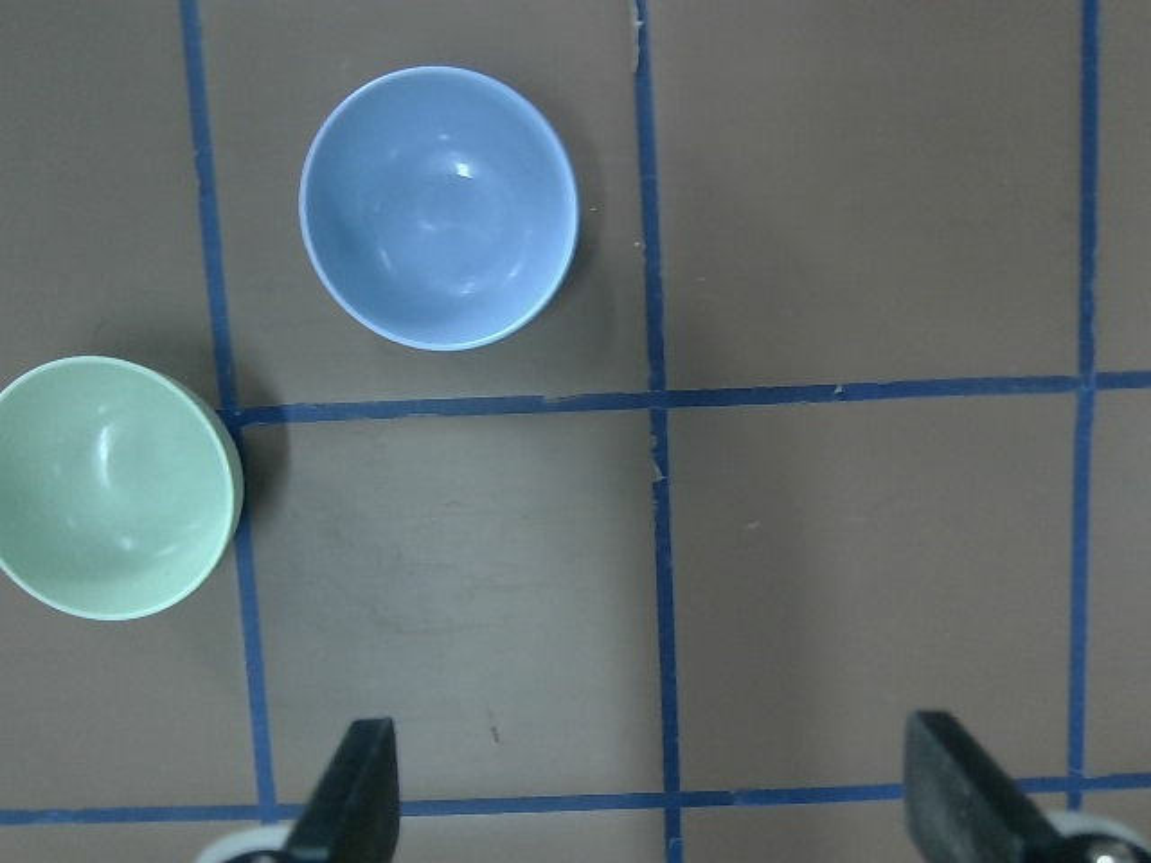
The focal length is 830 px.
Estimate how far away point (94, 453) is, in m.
0.462
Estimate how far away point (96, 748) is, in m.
0.493
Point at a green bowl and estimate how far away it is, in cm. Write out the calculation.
Pixel: (121, 480)
Edge pixels: (121, 360), (121, 619)
Apparent size = 619 − 360 = 259 px
Real size ≈ 13.3 cm
Distance = focal length × real size ÷ apparent size = 830 × 13.3 ÷ 259 = 42.6 cm
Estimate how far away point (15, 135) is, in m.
0.453
